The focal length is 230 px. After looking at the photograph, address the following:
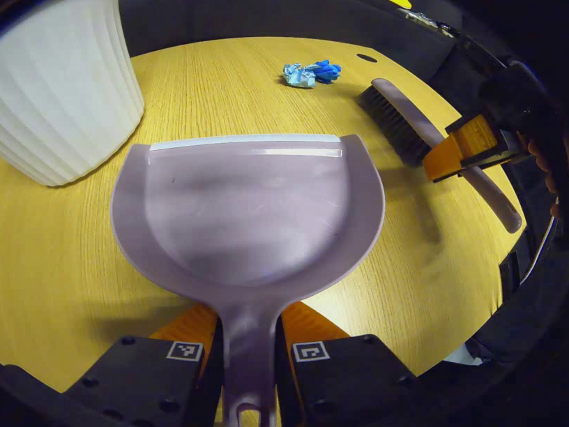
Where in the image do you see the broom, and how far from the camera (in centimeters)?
(405,109), 21.1 centimeters

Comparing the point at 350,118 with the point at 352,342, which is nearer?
the point at 352,342

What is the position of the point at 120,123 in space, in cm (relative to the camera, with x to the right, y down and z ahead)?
(-16.8, -11.1, 17.0)

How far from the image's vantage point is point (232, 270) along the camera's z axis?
15.1 cm

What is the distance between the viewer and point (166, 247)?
148 millimetres

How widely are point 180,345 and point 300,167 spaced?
0.541 ft

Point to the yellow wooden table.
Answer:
[39, 259]

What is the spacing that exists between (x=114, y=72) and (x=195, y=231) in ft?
0.633

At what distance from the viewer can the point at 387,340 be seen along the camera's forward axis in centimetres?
15.4

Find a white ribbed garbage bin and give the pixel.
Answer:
(46,92)

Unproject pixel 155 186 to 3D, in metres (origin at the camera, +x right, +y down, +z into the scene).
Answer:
(-0.107, -0.026, 0.163)

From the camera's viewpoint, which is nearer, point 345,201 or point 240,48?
point 345,201

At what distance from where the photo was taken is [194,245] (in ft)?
0.503

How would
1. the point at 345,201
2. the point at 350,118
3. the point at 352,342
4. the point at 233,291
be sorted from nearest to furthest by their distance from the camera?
the point at 352,342, the point at 233,291, the point at 345,201, the point at 350,118

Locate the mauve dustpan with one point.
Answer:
(248, 204)

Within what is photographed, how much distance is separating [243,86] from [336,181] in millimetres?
221

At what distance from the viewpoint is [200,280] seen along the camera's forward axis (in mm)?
141

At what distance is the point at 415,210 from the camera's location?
0.218 m

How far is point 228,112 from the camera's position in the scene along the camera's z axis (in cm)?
23.9

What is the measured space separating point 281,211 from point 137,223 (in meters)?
0.112

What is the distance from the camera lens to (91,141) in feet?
0.484
